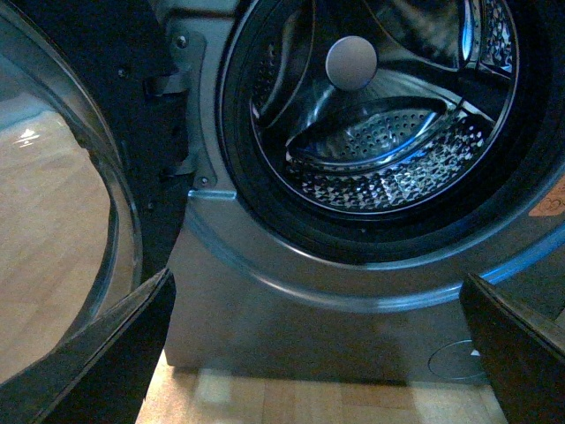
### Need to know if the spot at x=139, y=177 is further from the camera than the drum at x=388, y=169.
No.

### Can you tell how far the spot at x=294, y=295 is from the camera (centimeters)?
Around 47.9 cm.

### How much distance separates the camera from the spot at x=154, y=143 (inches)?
Approximately 11.9 in.

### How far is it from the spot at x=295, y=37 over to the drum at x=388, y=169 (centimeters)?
About 33.4 cm.

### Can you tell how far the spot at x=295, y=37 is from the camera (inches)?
Somewhere near 26.8 in.

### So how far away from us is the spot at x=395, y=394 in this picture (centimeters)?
It's roughly 58.5 cm from the lens.

